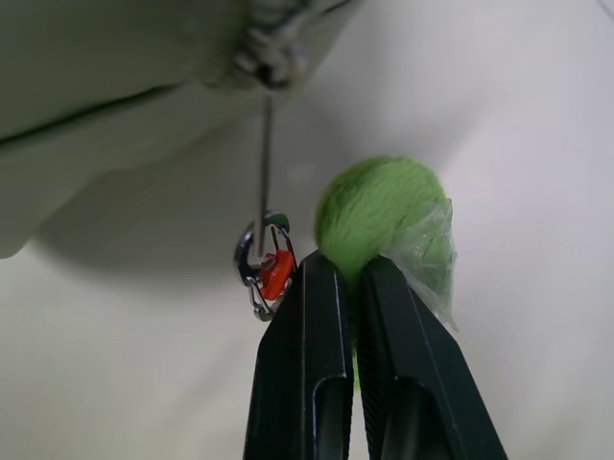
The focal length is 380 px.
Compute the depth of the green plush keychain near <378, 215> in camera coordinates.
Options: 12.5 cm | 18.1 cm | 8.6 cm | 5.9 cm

8.6 cm

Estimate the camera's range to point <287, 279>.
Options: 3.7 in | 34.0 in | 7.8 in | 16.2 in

3.7 in

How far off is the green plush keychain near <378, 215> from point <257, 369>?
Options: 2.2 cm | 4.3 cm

4.3 cm

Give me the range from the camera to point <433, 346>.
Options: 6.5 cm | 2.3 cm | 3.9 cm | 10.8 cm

6.5 cm

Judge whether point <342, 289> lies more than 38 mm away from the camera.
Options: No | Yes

Yes

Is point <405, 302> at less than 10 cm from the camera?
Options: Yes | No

Yes

